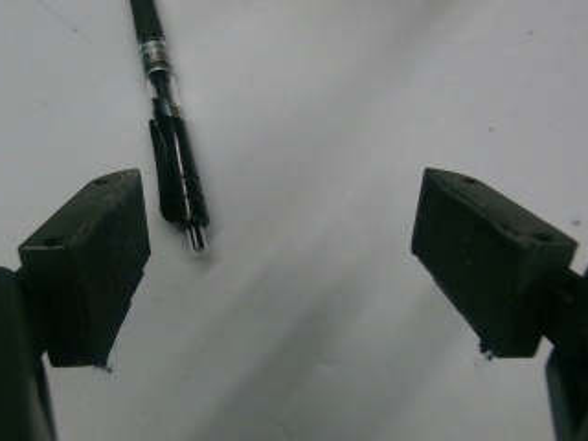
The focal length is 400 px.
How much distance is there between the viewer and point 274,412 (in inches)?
4.85

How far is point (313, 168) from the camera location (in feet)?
0.494

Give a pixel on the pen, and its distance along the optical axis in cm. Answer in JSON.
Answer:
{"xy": [171, 146], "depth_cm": 14.5}

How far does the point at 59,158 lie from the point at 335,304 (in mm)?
122

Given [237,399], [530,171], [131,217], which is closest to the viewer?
[131,217]

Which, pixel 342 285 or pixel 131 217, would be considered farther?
pixel 342 285

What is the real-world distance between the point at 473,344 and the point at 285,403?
6.2cm

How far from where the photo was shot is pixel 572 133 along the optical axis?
0.504ft

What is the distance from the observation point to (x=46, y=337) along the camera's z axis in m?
0.073

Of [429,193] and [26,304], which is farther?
[429,193]

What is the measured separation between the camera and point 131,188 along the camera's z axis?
0.096 m

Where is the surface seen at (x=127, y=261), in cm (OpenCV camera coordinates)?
(-4.0, 1.0, 9.2)

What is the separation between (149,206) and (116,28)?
3.59 inches

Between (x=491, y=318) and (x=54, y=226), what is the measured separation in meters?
0.091

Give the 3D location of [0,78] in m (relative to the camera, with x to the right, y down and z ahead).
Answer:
(-0.131, -0.064, 0.167)

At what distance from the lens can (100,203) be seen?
0.085 m

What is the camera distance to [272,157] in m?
0.152

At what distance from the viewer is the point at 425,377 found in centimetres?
12.6
